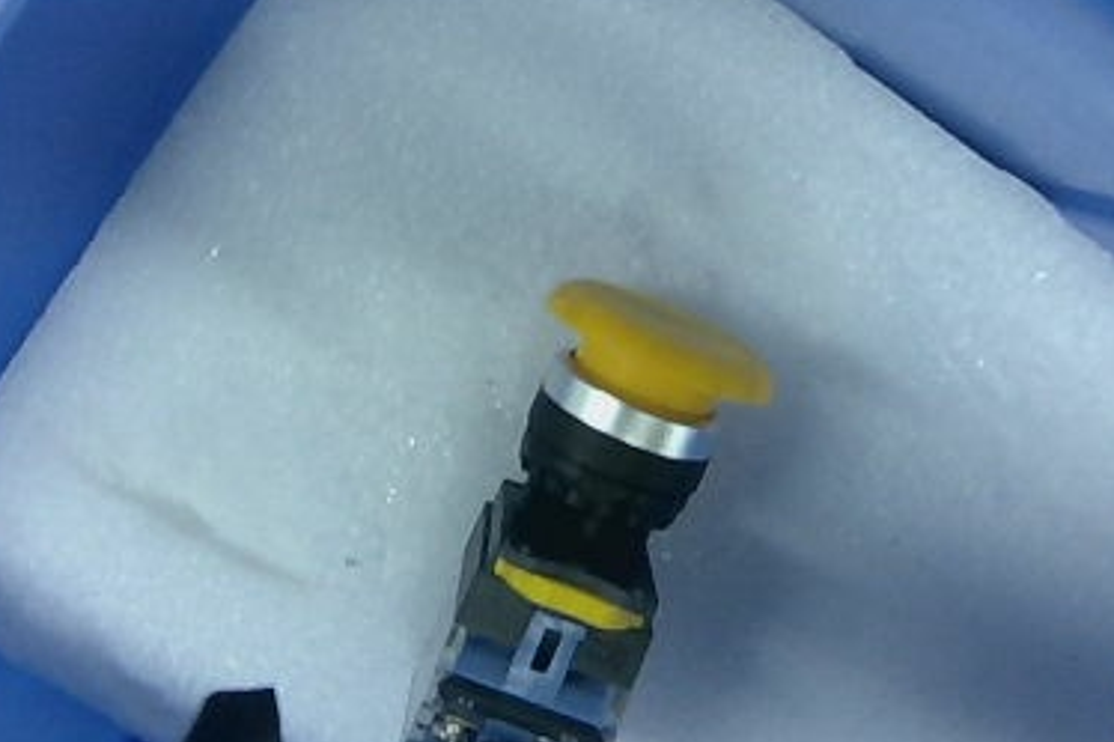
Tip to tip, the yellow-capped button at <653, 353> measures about 3.5 cm.
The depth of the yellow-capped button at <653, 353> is 21.3 cm.
